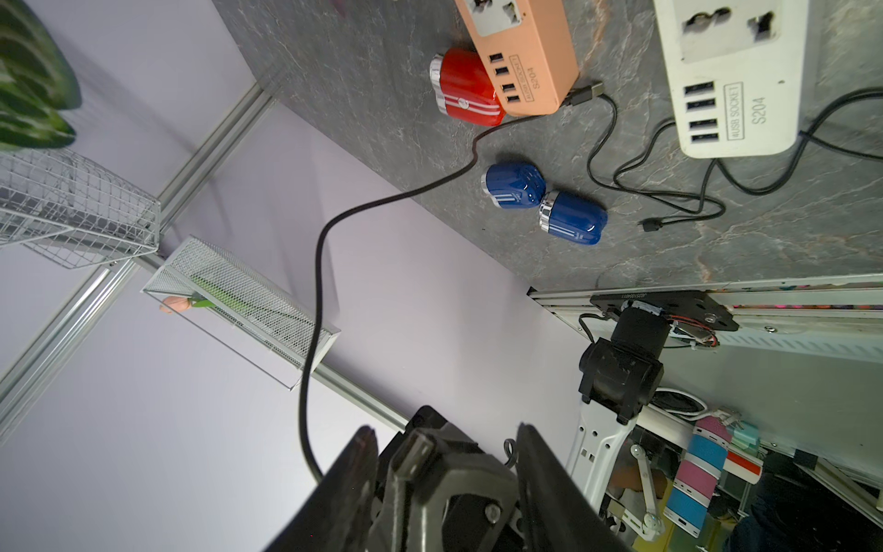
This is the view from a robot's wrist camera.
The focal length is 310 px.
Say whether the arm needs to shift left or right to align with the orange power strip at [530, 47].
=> right
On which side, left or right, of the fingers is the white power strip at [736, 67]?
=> right
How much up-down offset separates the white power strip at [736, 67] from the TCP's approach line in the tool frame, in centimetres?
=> up 10.2
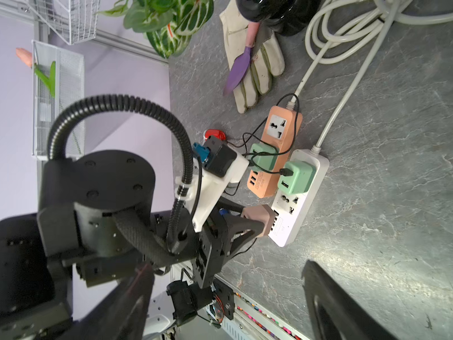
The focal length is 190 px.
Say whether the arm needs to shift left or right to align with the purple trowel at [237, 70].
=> right
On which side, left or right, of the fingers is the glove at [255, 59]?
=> right
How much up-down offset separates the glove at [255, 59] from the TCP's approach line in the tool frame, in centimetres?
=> up 9.4
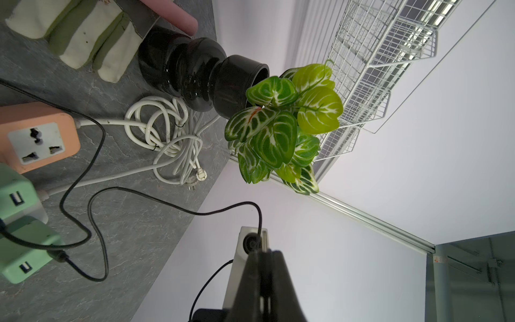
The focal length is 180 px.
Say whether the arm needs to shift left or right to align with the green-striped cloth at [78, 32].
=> left
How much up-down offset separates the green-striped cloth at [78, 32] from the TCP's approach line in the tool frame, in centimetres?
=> up 11.2
